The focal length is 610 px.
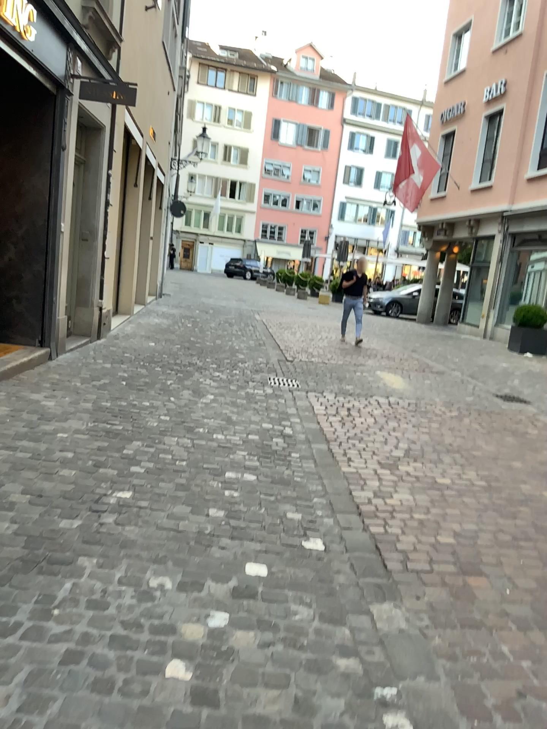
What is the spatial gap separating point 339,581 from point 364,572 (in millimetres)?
168

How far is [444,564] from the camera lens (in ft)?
9.44

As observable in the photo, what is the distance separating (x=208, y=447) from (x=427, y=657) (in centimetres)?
232

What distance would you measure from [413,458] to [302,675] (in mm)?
2736

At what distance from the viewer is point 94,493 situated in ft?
10.3

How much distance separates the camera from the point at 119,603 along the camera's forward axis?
7.19 ft

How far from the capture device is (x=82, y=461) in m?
3.53

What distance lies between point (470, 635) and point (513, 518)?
1.23 metres

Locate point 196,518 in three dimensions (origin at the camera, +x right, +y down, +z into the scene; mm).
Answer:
(-380, 809, 3035)

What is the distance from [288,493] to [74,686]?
1970 mm

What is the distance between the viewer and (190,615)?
220 centimetres

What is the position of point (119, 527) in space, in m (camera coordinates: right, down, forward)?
(-0.70, 0.78, 2.80)

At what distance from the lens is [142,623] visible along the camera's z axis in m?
2.10

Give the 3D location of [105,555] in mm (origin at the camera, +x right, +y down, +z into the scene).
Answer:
(-695, 827, 2523)

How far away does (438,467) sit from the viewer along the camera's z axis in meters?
4.33

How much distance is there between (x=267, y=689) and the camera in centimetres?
189

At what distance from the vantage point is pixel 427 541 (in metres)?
3.12
